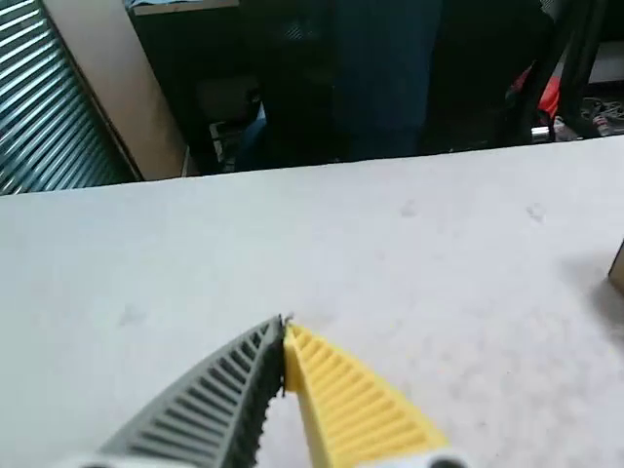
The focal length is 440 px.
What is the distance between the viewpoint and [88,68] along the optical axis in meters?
0.910

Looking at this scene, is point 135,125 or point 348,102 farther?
point 135,125

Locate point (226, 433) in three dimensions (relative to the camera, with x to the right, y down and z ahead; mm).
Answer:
(-16, 36, 80)

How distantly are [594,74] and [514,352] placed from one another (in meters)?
2.317

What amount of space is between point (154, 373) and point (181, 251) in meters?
0.125

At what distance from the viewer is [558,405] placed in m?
0.251

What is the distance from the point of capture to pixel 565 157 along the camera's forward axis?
17.79 inches

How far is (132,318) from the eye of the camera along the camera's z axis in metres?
0.330

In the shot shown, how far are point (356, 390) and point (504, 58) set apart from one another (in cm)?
63.5

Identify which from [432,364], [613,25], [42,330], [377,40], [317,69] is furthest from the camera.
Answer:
[613,25]

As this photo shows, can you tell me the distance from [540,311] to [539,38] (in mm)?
456

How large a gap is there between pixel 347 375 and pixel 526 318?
248mm

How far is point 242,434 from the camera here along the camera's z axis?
85 millimetres

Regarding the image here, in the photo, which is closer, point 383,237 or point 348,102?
point 383,237

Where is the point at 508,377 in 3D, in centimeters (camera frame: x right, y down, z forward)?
(11.8, 8.6, 26.7)

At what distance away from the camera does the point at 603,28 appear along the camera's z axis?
188.3 cm

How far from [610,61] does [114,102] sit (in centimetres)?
215.7

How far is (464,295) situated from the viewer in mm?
320

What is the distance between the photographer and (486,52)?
1.912ft

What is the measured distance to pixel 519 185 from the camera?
419 millimetres

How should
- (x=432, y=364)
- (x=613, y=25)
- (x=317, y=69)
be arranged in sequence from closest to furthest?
1. (x=432, y=364)
2. (x=317, y=69)
3. (x=613, y=25)

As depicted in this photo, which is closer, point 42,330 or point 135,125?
point 42,330

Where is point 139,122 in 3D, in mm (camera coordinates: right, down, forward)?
(-433, -280, 1102)
